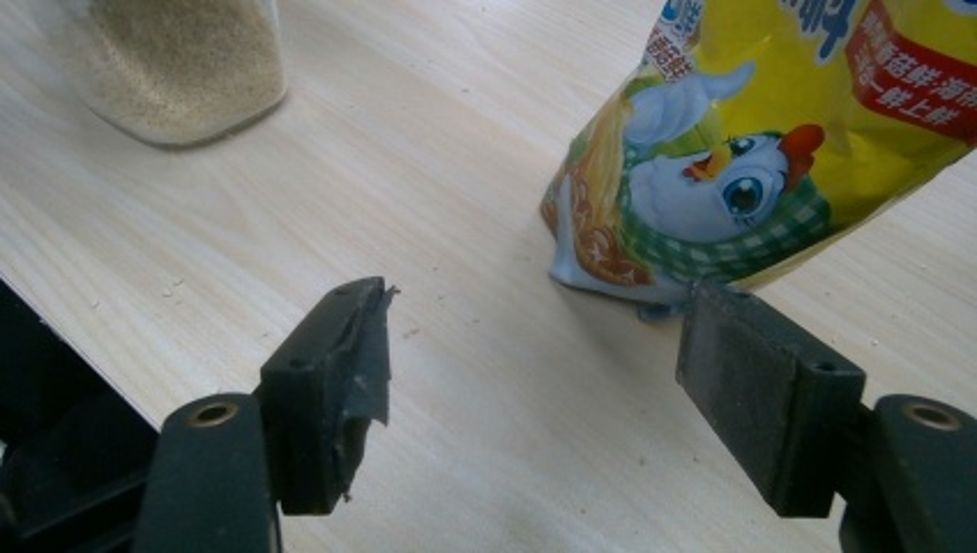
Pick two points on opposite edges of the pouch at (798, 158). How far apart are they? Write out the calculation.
Physical size ≈ 11.5 cm
Edges: (565, 158), (962, 158)
Apparent size = 962 - 565 = 397 px
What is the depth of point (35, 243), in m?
0.166
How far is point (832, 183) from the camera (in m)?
0.105
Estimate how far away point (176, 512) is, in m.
0.050
